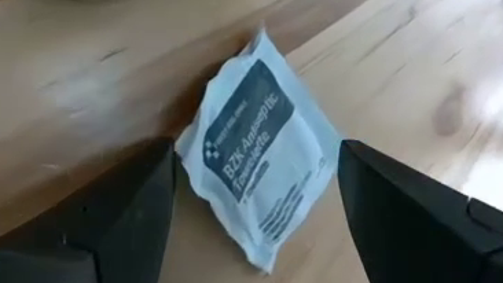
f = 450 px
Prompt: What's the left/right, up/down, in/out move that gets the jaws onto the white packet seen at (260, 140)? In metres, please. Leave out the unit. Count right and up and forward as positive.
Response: (+0.002, +0.004, +0.002)

